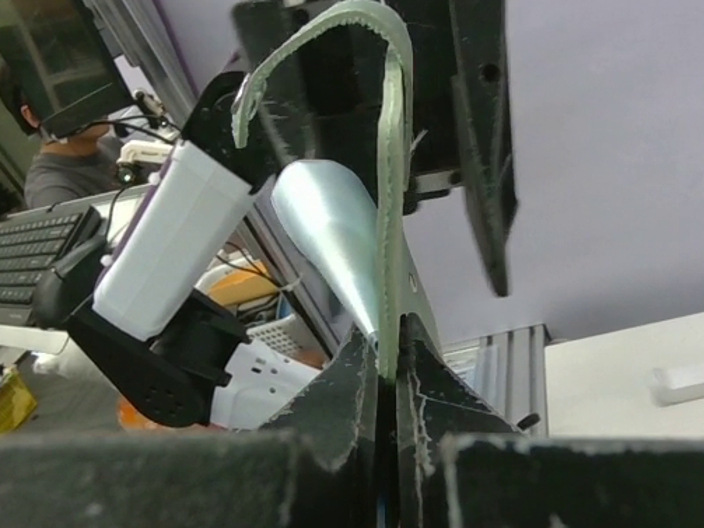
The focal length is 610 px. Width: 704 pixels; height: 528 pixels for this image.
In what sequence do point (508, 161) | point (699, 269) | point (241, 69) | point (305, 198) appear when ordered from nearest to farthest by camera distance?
point (305, 198), point (508, 161), point (241, 69), point (699, 269)

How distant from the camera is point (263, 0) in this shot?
0.22 metres

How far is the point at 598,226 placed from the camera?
0.70 meters

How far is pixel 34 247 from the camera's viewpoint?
0.72m

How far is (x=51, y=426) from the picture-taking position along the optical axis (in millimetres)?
3136

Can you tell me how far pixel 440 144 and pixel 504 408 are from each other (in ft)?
1.70

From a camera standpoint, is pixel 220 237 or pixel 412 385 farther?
pixel 220 237

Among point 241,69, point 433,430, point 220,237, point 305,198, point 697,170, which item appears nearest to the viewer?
point 433,430

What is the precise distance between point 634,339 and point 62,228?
66.6 cm

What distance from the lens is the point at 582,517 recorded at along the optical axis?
0.03 m

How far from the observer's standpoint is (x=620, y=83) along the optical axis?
1.980 feet

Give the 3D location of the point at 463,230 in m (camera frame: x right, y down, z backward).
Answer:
(0.141, -0.042, -0.749)

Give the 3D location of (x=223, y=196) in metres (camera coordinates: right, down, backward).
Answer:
(-0.080, -0.042, -0.387)

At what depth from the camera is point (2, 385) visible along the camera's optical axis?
3.23 m

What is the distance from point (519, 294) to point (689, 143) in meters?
0.27

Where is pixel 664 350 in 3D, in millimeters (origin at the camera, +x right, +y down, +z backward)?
(354, 98, -660)

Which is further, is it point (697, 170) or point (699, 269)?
point (699, 269)

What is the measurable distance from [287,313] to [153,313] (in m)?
0.44

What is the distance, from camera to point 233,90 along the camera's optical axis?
33.4 centimetres

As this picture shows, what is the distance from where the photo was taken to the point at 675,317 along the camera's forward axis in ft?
2.42

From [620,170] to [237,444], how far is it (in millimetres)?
703

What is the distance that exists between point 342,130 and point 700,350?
57.3 centimetres
